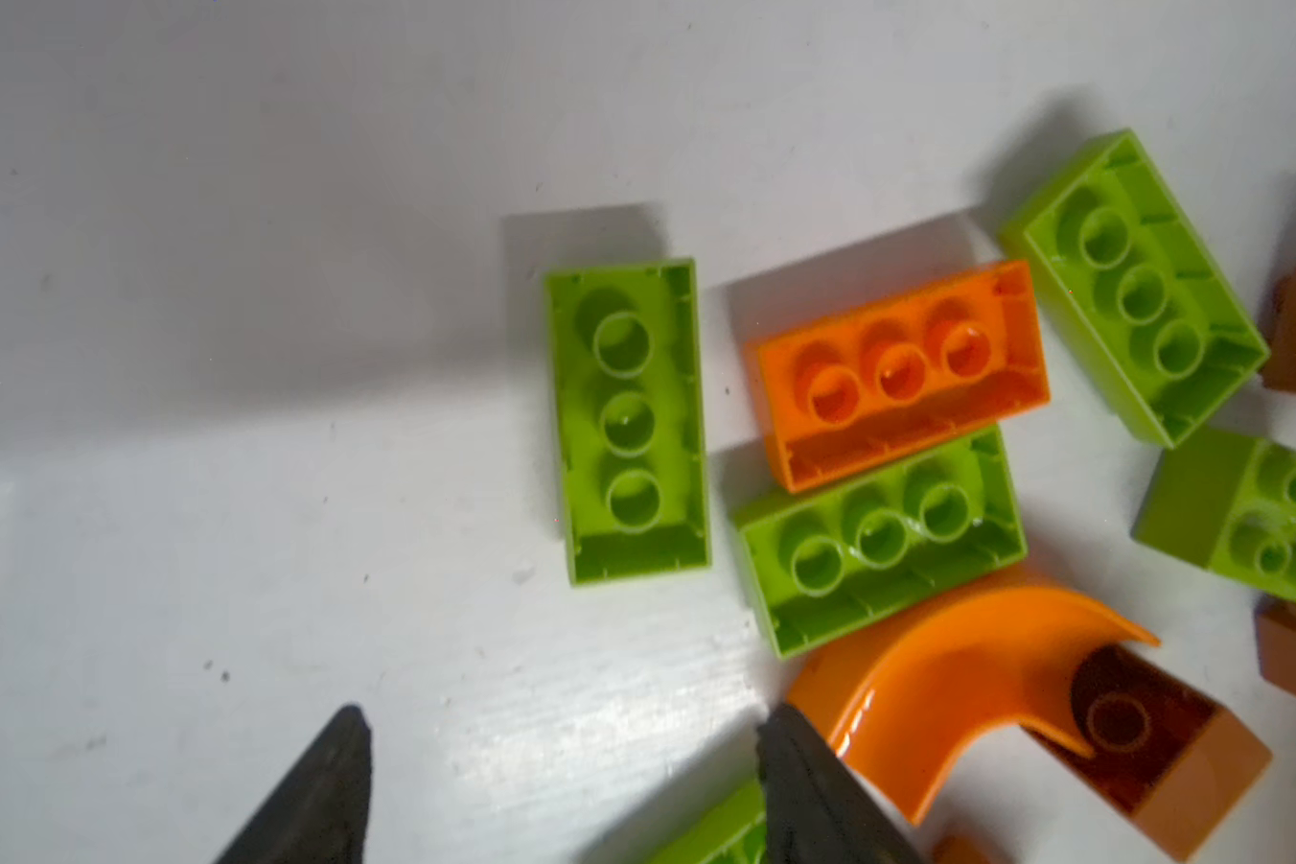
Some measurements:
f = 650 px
For someone looking through this camera's viewfinder, is the small lime-green lego located at x=1138, y=299 on their right or left?
A. left
B. right
Answer: B
Sweeping your eyes across from the left edge, would the small lime-green lego located at x=1138, y=299 be seen before or after the midpoint?
A. before
B. after
Answer: B
If y grows downward from the top of the photo, does the small lime-green lego located at x=1138, y=299 have a smaller y than the small brown lego located at x=1176, y=762?
A. no
B. yes
Answer: B
